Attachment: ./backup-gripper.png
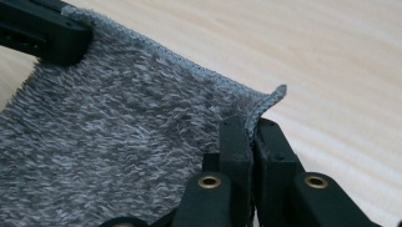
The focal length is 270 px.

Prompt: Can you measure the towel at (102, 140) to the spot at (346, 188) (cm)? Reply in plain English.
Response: Close to 13.3 cm.

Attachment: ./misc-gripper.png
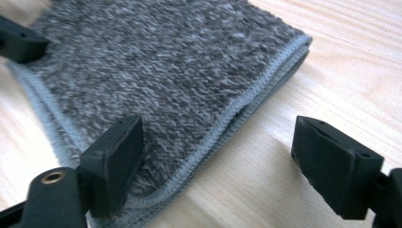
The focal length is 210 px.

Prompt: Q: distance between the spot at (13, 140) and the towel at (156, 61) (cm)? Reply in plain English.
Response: Estimated: 9.7 cm.

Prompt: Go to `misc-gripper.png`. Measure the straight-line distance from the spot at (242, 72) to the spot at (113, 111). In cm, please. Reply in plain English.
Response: I get 6.3 cm.

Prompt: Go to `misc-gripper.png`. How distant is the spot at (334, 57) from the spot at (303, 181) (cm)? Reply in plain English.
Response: Close to 8.5 cm.

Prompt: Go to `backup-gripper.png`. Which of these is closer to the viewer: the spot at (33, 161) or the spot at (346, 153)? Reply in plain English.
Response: Looks like the spot at (33, 161).

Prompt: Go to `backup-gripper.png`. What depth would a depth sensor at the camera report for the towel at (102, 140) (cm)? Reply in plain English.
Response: I'd say 12.9 cm.

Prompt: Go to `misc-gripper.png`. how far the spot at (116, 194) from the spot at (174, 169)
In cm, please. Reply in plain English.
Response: Just about 2.8 cm.

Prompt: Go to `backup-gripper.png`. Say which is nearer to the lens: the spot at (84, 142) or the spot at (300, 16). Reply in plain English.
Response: It looks like the spot at (84, 142) is nearer.

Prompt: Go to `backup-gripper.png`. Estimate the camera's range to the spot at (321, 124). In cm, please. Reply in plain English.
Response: Around 17.5 cm.

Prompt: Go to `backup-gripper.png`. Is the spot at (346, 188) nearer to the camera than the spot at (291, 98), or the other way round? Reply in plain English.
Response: Closer: the spot at (346, 188)

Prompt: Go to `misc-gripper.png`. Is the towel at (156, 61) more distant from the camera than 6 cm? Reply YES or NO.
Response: YES

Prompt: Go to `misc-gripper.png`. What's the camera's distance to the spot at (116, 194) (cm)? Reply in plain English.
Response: 6.4 cm from the camera.

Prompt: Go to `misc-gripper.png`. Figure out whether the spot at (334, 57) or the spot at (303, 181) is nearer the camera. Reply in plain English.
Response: The spot at (303, 181) is nearer the lens.

